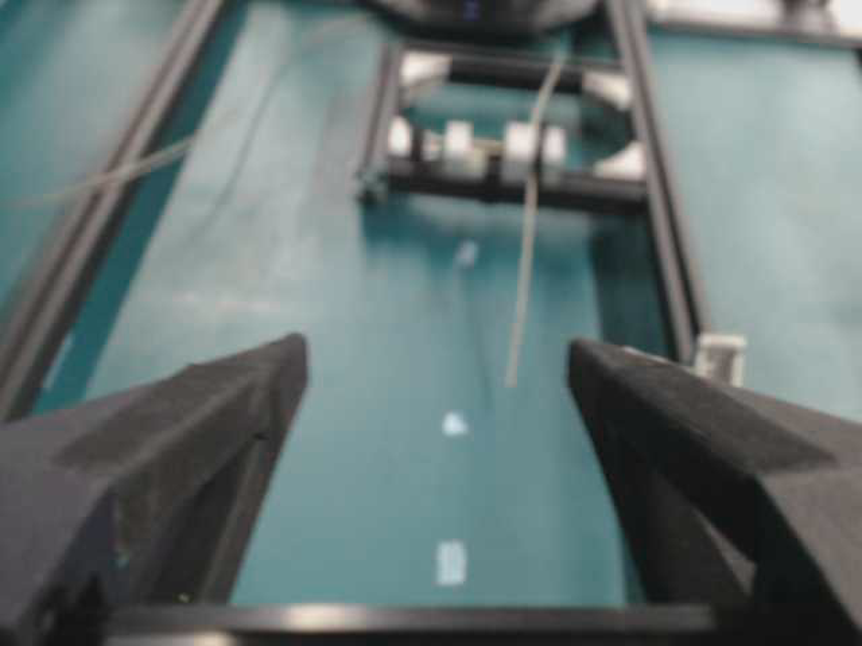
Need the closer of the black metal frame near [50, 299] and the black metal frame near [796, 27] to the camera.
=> The black metal frame near [50, 299] is in front.
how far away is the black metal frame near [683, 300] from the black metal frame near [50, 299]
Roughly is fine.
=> Close to 305mm.
